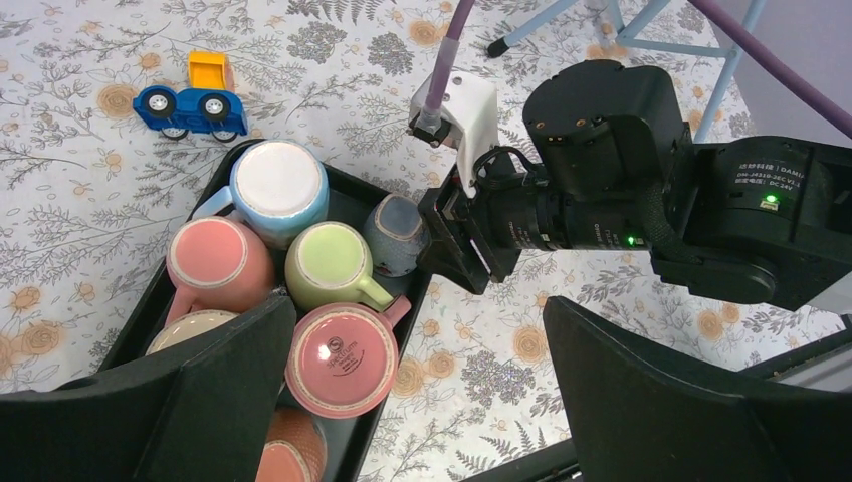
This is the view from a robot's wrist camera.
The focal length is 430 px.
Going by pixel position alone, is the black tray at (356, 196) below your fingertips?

Nope.

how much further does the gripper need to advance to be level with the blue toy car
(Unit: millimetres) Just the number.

277

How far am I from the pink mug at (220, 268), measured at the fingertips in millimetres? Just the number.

240

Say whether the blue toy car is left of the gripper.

Yep.

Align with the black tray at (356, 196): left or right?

left

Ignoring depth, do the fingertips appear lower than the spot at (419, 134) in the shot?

Yep.

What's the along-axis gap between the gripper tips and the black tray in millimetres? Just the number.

267

